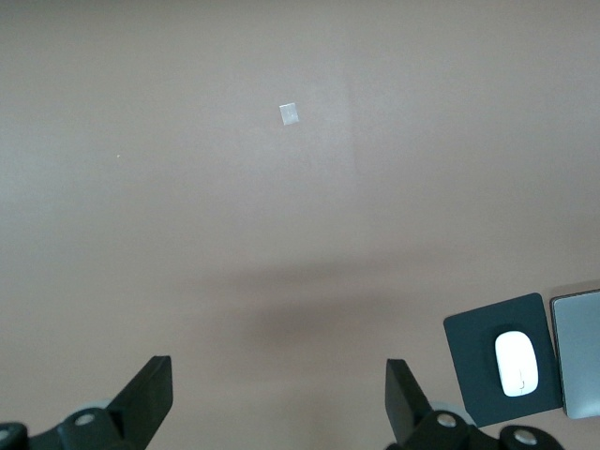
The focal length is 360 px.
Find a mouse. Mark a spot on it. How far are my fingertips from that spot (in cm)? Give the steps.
Where the fingertips would meet: at (280, 366), depth ~ 16.4 cm
Mouse: at (516, 355), depth ~ 57.4 cm
Ahead = object depth - fingertip depth = 57.4 - 16.4 = 41.0 cm
Right of the fingertips ~ 35.0 cm
Down from the fingertips ~ 14.0 cm
Straight-line distance = sqrt(ahead**2 + right**2 + down**2) = sqrt(41.0**2 + 35.0**2 + 14.0**2) = 55.7 cm
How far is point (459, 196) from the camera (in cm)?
56.6
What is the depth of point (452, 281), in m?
0.584
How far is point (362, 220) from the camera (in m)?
0.576
